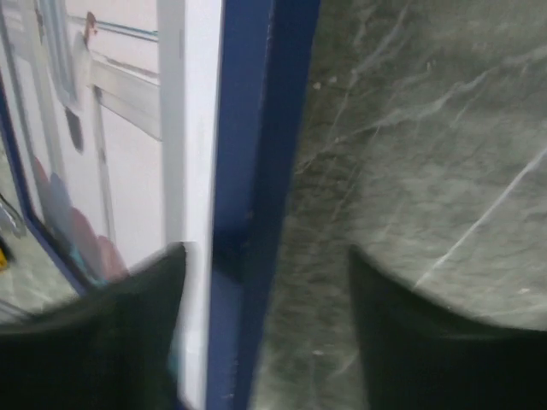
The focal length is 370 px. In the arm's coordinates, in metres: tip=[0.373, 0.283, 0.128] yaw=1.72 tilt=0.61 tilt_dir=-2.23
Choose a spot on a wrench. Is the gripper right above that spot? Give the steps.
Wrench: pixel (5, 217)
Where the gripper would land: (347, 165)
Error right in the image ~ -0.404 m
Error up in the image ~ -0.121 m
Image right, in the arm's axes = (cos(yaw), sin(yaw)) = (cos(1.72), sin(1.72)) = (-0.149, 0.989)
Image up, in the arm's axes = (-sin(yaw), cos(yaw)) = (-0.989, -0.149)
Move = error right * image right + error up * image up = -0.404 * (-0.149, 0.989) + (-0.121) * (-0.989, -0.149) = (0.180, -0.382) m
New position = tip + move = (0.373, 0.283) + (0.180, -0.382) = (0.553, -0.099) m
Distance to move = sqrt(0.180**2 + (-0.382)**2) = 0.422 m
Lined up (within 0.02 m)? 0.422 >= 0.02, so no
